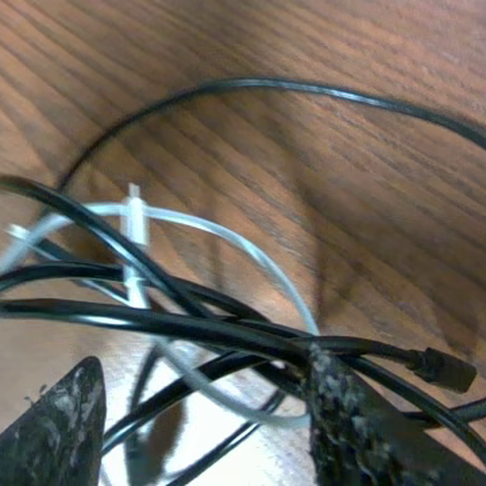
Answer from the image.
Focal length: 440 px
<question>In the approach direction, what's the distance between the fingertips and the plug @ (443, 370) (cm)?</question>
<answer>~5.1 cm</answer>
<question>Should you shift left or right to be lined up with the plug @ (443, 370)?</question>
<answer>right</answer>
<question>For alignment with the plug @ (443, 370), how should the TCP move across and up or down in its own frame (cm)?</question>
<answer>right by 8.9 cm, down by 3.6 cm</answer>
